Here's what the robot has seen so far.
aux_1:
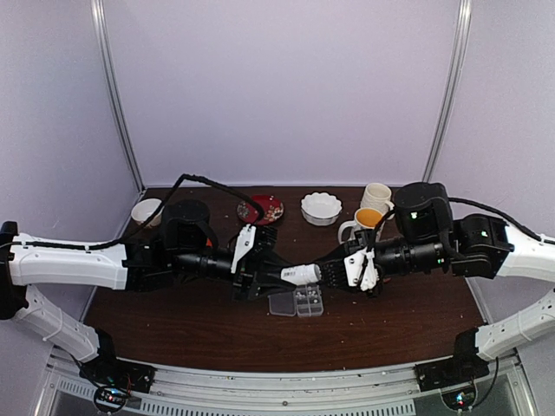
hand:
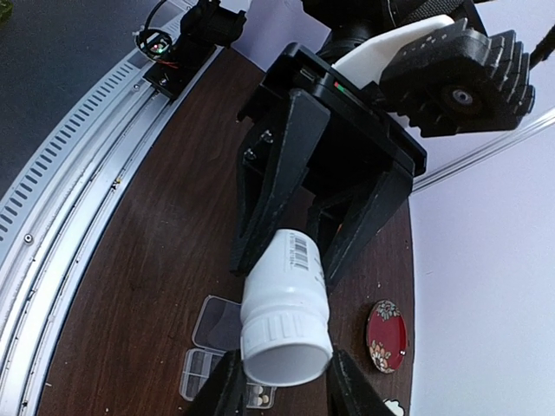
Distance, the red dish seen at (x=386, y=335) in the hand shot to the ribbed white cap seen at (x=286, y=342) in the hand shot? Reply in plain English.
The distance is about 22.6in.

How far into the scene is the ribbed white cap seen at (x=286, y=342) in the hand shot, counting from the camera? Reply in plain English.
The camera is 3.1in from the ribbed white cap seen at (x=286, y=342) in the hand shot.

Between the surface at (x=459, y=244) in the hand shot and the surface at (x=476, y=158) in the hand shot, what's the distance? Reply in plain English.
Somewhere around 11.1in.

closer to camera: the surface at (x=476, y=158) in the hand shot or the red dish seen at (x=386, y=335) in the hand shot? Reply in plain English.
The red dish seen at (x=386, y=335) in the hand shot sits closer.

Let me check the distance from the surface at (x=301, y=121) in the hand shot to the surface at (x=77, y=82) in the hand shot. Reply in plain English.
Approximately 15.6in.

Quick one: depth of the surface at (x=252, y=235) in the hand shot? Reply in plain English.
I'd estimate 4.5in.

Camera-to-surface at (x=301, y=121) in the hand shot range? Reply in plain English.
About 4.6in.

